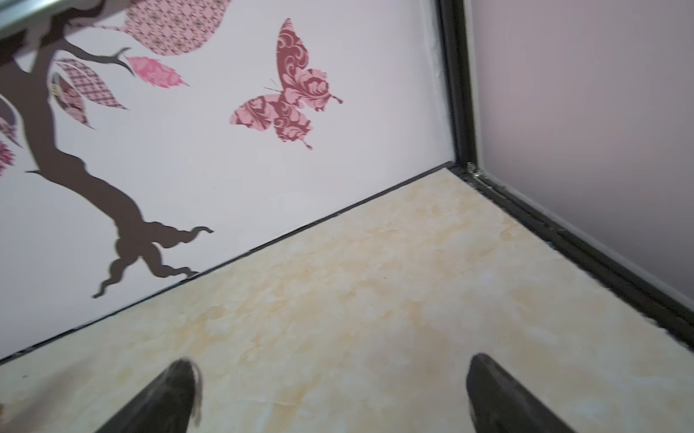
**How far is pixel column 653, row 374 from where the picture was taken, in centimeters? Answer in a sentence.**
The camera depth at pixel column 653, row 374 is 24.1 cm.

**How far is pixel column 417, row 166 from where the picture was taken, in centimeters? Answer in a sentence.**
The camera depth at pixel column 417, row 166 is 56.9 cm.

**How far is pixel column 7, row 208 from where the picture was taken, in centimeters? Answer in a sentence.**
The camera depth at pixel column 7, row 208 is 44.6 cm.

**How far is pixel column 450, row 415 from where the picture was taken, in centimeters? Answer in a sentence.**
The camera depth at pixel column 450, row 415 is 25.9 cm.

